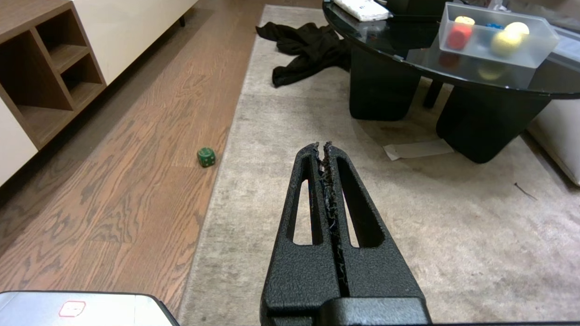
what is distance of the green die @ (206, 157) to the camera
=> The depth is 0.985 meters.
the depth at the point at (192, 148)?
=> The camera is 1.072 meters from the point at (192, 148).
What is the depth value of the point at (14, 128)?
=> Maybe 0.787 meters.
